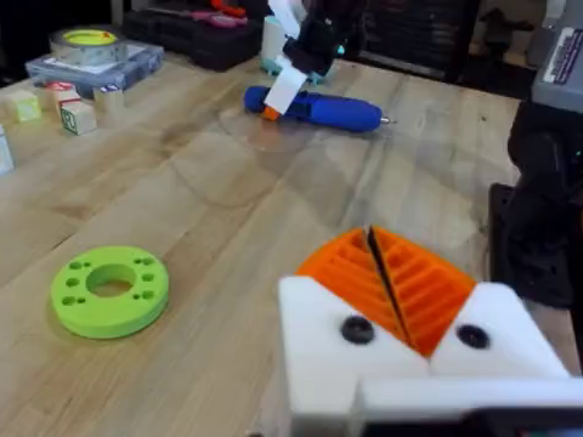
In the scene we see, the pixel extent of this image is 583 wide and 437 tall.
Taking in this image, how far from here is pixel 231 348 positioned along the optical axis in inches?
13.09

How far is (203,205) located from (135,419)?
0.796 feet

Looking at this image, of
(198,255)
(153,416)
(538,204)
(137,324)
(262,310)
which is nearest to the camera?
(153,416)

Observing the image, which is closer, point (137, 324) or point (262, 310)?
point (137, 324)

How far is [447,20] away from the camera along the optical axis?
170.1cm

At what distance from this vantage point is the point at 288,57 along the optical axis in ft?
1.89

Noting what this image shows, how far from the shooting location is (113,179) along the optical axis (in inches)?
19.28

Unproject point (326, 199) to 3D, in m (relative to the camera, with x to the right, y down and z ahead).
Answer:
(0.040, -0.022, 0.517)

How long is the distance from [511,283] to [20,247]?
0.45m

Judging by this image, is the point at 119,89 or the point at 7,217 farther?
the point at 119,89

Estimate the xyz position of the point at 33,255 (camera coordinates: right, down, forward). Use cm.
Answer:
(-22.9, 3.3, 37.8)

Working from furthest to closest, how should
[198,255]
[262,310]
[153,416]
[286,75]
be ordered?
1. [286,75]
2. [198,255]
3. [262,310]
4. [153,416]

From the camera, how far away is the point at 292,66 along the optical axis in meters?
0.58

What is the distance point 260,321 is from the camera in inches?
14.12

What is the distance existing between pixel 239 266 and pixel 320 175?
19.9 cm

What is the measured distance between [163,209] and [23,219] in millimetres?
133

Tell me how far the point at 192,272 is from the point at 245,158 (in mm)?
220

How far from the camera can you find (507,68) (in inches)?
73.67

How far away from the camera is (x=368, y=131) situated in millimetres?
665

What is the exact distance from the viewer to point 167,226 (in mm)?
437

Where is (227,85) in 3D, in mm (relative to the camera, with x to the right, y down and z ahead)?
(-111, -230, 761)

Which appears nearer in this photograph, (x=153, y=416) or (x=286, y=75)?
(x=153, y=416)

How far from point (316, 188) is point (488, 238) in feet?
0.65
